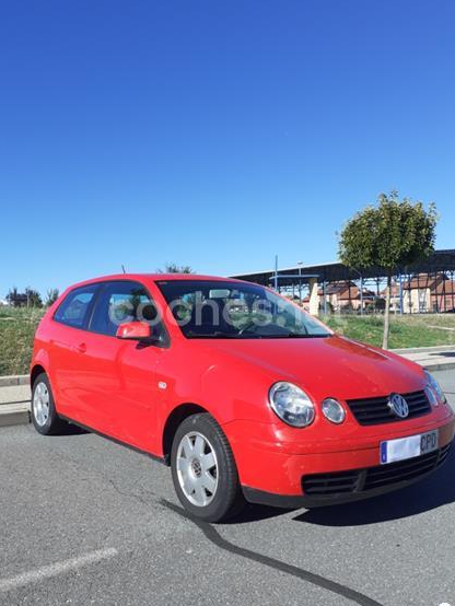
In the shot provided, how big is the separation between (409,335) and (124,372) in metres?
17.2

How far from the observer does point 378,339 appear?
17614 millimetres

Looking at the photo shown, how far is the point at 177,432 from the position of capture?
357cm

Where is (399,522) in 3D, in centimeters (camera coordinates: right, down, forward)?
(108, 138, 345)

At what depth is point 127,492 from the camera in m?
3.98

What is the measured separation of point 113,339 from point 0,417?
2567 millimetres

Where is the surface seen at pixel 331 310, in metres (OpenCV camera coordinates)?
(8.47, 0.59, 44.68)

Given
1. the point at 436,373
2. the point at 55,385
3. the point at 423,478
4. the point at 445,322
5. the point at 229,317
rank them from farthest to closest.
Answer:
the point at 445,322 > the point at 436,373 > the point at 55,385 > the point at 229,317 > the point at 423,478

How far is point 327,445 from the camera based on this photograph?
2.97m

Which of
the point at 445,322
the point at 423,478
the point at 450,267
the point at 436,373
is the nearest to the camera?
the point at 423,478

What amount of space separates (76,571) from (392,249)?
1181 centimetres

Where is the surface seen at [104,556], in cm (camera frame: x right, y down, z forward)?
(-66, 136, 295)

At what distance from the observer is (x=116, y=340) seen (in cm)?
433

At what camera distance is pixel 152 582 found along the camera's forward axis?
2664 millimetres

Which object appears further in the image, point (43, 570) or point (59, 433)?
point (59, 433)

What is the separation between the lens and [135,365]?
397 centimetres

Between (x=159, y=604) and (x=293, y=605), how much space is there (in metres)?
0.61

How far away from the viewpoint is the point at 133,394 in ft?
12.9

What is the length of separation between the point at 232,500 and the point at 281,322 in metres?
1.72

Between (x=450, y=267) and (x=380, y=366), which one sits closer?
(x=380, y=366)

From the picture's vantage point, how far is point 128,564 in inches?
112

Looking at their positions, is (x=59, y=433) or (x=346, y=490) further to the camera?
(x=59, y=433)

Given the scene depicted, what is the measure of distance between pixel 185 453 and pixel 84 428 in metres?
1.59
